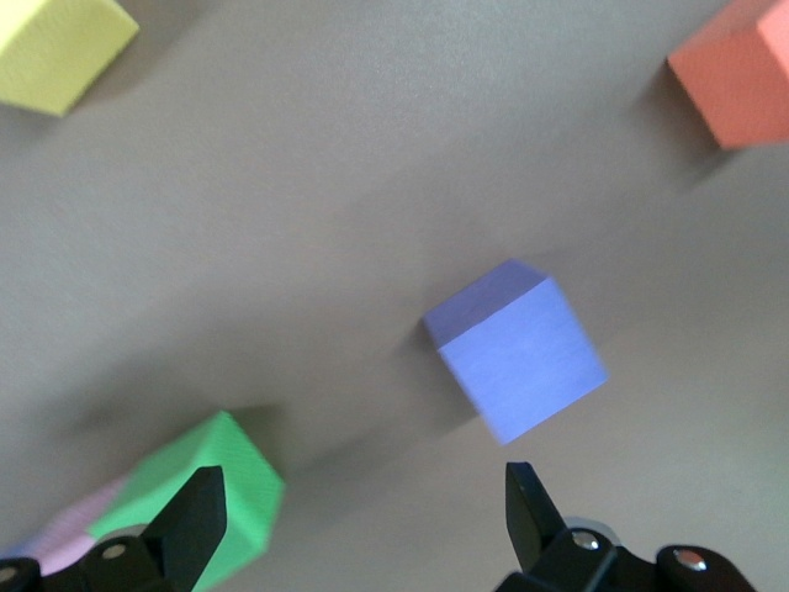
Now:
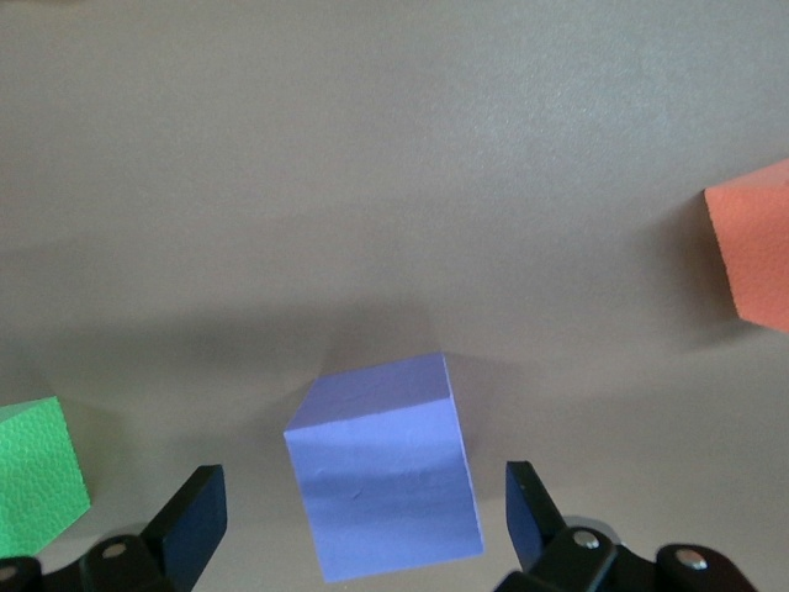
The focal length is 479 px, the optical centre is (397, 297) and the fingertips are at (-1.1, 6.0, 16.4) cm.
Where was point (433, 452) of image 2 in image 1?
[549, 321]
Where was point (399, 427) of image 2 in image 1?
[519, 313]
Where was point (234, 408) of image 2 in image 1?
[370, 362]
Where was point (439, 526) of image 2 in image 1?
[571, 373]
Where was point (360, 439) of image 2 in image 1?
[496, 332]
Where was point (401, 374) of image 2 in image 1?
[494, 281]
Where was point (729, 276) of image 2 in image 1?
[705, 119]
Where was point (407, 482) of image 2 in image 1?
[538, 351]
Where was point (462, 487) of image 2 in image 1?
[578, 340]
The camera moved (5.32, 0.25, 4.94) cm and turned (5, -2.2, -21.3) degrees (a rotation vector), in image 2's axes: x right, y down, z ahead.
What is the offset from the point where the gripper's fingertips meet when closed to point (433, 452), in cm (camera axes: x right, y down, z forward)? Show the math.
In image 1: (549, 321)
Lens distortion: small
Corrected for the turn = (549, 321) rotated by (-5, 2.2, 21.3) degrees = (544, 421)
Shift in x = 544 - 433 = 111 px
Pixels from centre = 544 - 397 = 147 px
Depth = (focal length × move right - pixels from centre × move ahead) / shift = (479 × 5.32 - 147 × 4.94) / 111 = (2548.28 - 726.18) / 111 = 1822.1 / 111 = 16.4 cm
Right of the camera = (x - centre x) × depth / focal length = (433 - 397) × 16.4 / 479 = 1.2 cm
Down from the camera = (y - centre y) × depth / focal length = (452 - 297) × 16.4 / 479 = 5.3 cm
From the fingertips = (right, down, depth) - fingertips = (1.2, 5.3, 16.4) - (-1.1, 6.0, 16.4) = (2.3, -0.7, 0.0) cm
If I closed now, would that point be between the fingertips? maybe
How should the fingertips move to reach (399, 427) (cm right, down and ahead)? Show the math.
In image 1: (519, 313)
Lens distortion: small
Corrected for the turn = (519, 313) rotated by (-5, 2.2, 21.3) degrees = (518, 402)
Shift in x = 518 - 399 = 119 px
Pixels from centre = 518 - 397 = 121 px
Depth = (focal length × move right - pixels from centre × move ahead) / shift = (479 × 5.32 - 121 × 4.94) / 119 = (2548.28 - 597.74) / 119 = 1950.54 / 119 = 16.4 cm
Right of the camera = (x - centre x) × depth / focal length = (399 - 397) × 16.4 / 479 = 0.1 cm
Down from the camera = (y - centre y) × depth / focal length = (427 - 297) × 16.4 / 479 = 4.5 cm
From the fingertips = (right, down, depth) - fingertips = (0.1, 4.5, 16.4) - (-1.1, 6.0, 16.4) = (1.2, -1.5, 0.0) cm
If I closed now, would that point be between the fingertips? maybe
